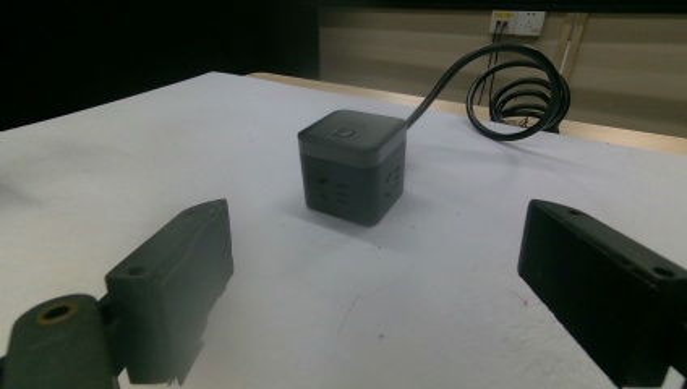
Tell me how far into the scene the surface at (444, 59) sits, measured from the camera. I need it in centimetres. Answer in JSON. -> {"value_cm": 143.0}
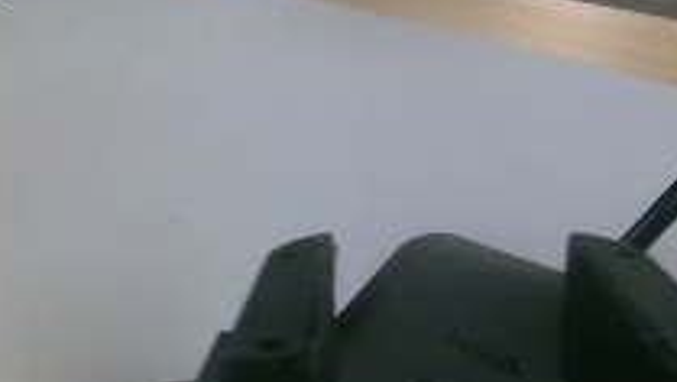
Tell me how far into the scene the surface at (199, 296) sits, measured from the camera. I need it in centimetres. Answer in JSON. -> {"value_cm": 22.7}
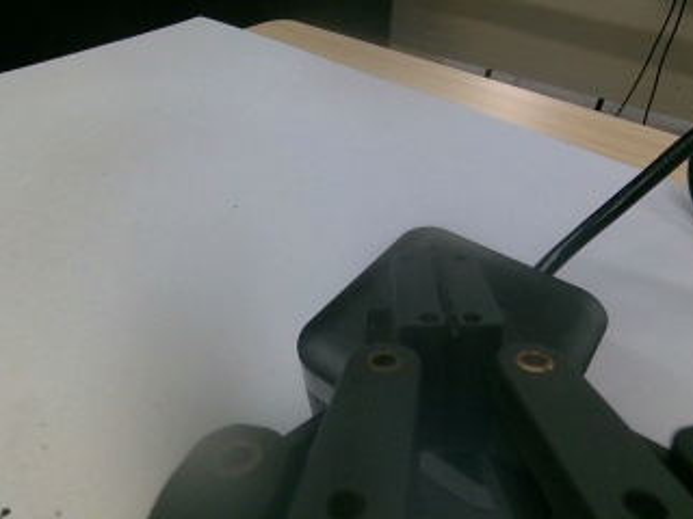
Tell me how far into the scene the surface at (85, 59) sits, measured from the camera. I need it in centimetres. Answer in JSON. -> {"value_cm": 41.1}
